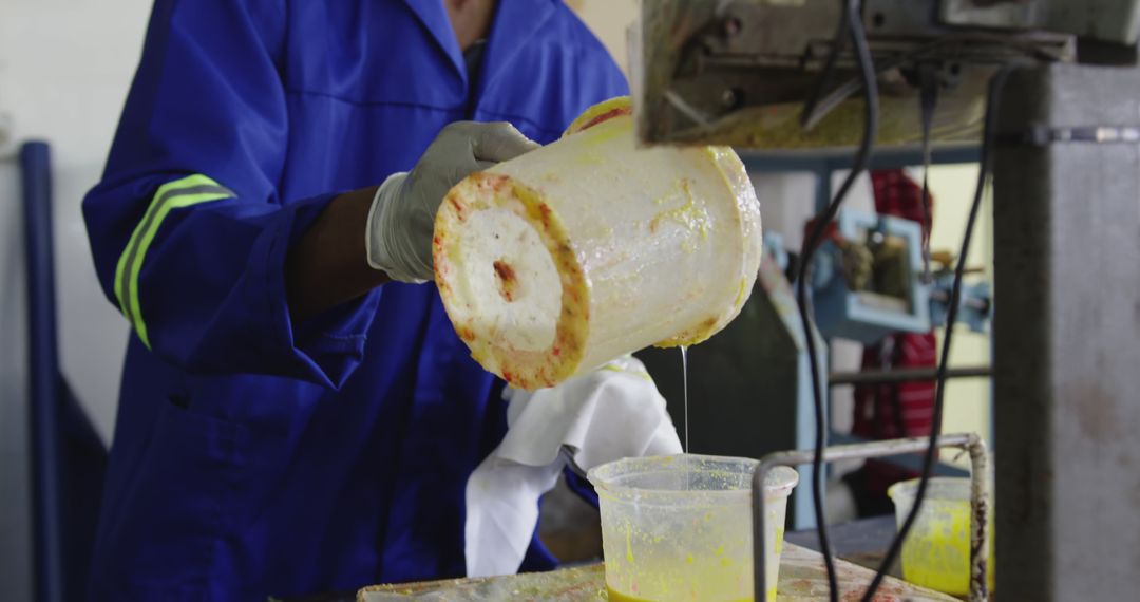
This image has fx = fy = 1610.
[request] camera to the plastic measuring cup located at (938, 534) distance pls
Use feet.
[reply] 4.4 ft
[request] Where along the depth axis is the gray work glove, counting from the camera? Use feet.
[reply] 3.9 ft
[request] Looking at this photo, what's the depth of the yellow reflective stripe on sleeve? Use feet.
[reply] 4.4 ft
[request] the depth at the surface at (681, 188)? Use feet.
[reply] 3.4 ft
